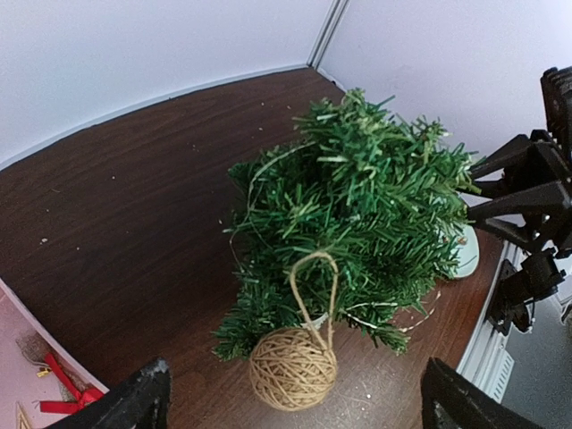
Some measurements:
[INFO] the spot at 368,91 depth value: 0.751 m
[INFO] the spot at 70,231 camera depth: 0.324 m
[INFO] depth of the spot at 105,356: 0.266 m
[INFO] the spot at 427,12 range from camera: 0.537 m
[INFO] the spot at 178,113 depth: 0.503 m
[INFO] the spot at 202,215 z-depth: 0.406 m
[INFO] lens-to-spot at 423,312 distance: 0.443 m
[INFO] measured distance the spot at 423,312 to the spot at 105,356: 0.453 m
